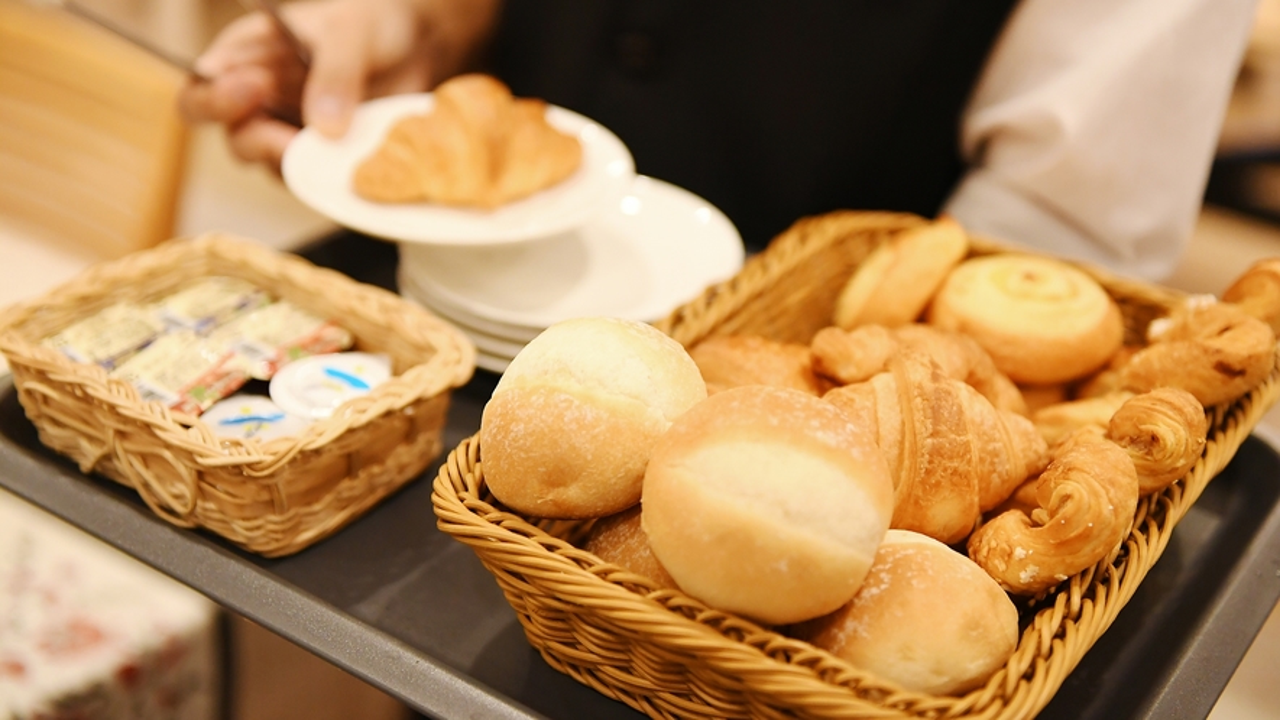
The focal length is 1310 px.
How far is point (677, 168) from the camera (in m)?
0.742
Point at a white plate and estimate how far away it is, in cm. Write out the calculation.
Position in the image: (589, 265)
Edge pixels: (418, 291), (739, 239)
Span in pixels = √((739 - 418)² + (291 - 239)²) = 325 px
Real span ≈ 15.3 cm
Depth = focal length × real span / span in pixels = 1310 × 15.3 / 325 = 61.7 cm
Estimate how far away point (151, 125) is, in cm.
82.1
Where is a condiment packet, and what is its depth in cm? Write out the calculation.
Position in the image: (279, 337)
Edge pixels: (210, 337), (350, 333)
Span in pixels = √((350 - 210)² + (337 - 333)²) = 140 px
Real span ≈ 5.9 cm
Depth = focal length × real span / span in pixels = 1310 × 5.9 / 140 = 55.2 cm
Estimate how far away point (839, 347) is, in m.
0.499
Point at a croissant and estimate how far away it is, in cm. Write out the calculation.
Position in the image: (470, 149)
Edge pixels: (355, 172), (574, 138)
Span in pixels = √((574 - 355)² + (172 - 138)²) = 222 px
Real span ≈ 10.3 cm
Depth = focal length × real span / span in pixels = 1310 × 10.3 / 222 = 60.8 cm
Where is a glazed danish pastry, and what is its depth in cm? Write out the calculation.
Position in the image: (1031, 315)
Edge pixels: (939, 289), (1120, 343)
Span in pixels = √((1120 - 939)² + (343 - 289)²) = 189 px
Real span ≈ 7.9 cm
Depth = focal length × real span / span in pixels = 1310 × 7.9 / 189 = 54.8 cm
